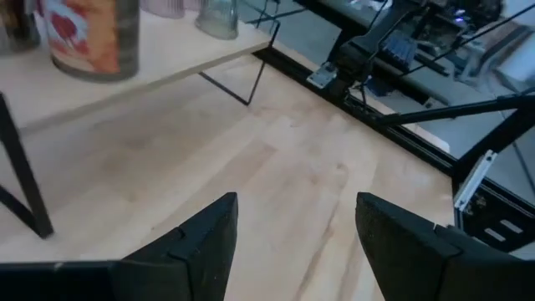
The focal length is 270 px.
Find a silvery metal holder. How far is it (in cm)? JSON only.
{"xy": [216, 21], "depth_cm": 40.6}
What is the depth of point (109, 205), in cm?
33.1
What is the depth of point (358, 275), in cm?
39.0
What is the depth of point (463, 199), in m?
0.60
